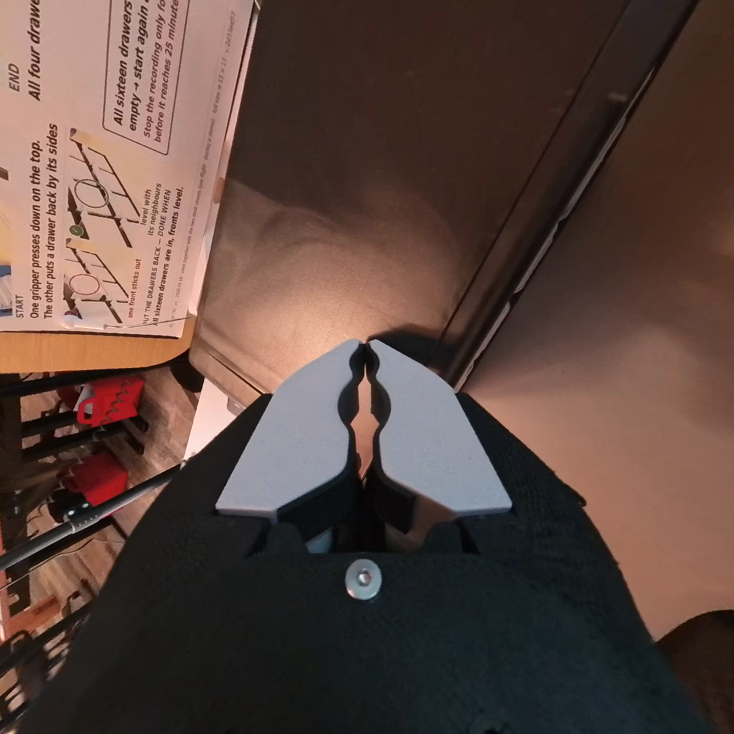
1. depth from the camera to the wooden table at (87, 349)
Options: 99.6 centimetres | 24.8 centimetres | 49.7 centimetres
24.8 centimetres
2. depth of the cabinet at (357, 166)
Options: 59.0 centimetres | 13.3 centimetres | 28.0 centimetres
13.3 centimetres
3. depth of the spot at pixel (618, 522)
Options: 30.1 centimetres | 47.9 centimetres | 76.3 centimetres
30.1 centimetres
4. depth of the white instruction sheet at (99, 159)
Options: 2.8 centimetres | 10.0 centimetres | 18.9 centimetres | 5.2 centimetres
18.9 centimetres
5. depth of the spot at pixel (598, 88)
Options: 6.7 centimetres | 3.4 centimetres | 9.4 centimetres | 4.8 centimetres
9.4 centimetres
